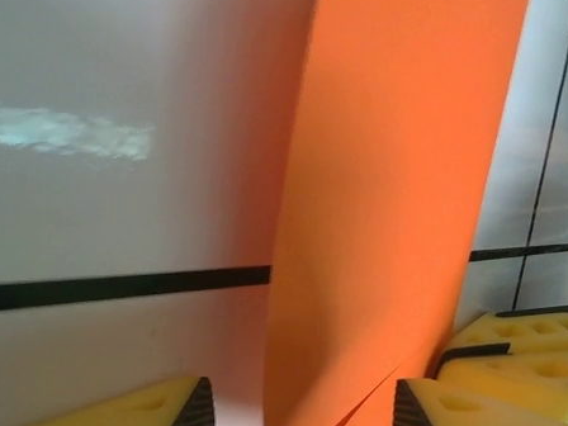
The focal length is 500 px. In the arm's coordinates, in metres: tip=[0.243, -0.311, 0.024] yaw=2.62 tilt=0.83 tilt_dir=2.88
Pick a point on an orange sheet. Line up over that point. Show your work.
Orange sheet: pixel (421, 8)
Where the gripper would land: (275, 383)
Gap right in the image ~ 0.038 m
Gap up in the image ~ 0.073 m
Image right, in the arm's axes = (cos(yaw), sin(yaw)) = (cos(2.62), sin(2.62)) = (-0.867, 0.498)
Image up, in the arm's axes = (-sin(yaw), cos(yaw)) = (-0.498, -0.867)
Move = gap right * image right + gap up * image up = 0.038 * (-0.867, 0.498) + 0.073 * (-0.498, -0.867) = (-0.069, -0.044) m
New position = tip + move = (0.243, -0.311) + (-0.069, -0.044) = (0.174, -0.355) m
Length of the move = sqrt((-0.069)**2 + (-0.044)**2) = 0.082 m
Lined up already (within 0.02 m)? 0.082 >= 0.02, so no
